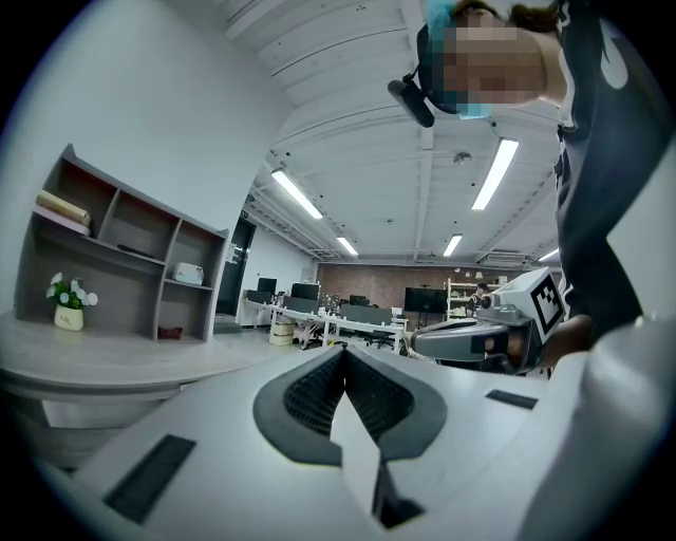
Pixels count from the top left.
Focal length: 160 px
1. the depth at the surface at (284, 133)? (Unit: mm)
1598 mm
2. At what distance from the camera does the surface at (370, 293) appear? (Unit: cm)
474.2 cm
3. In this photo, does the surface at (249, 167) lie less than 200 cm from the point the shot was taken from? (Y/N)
Y
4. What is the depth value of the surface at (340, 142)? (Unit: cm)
168.4 cm
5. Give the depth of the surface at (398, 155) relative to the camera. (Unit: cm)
169.1 cm
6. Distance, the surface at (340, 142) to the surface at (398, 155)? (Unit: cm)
74.0 cm
